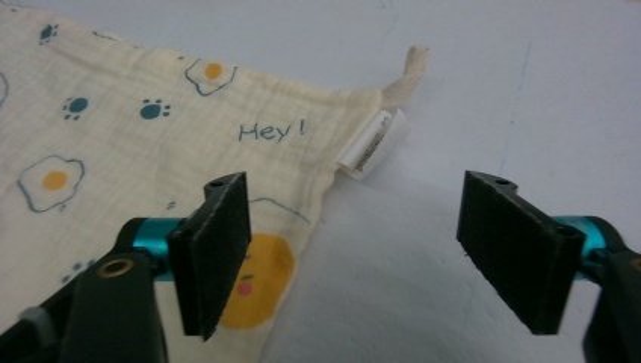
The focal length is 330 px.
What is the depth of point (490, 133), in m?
0.14
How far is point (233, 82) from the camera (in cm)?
17.5
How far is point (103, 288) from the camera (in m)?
0.06
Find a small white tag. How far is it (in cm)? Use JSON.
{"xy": [386, 130], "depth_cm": 14.3}
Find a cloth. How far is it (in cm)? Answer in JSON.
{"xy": [135, 121], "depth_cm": 16.8}
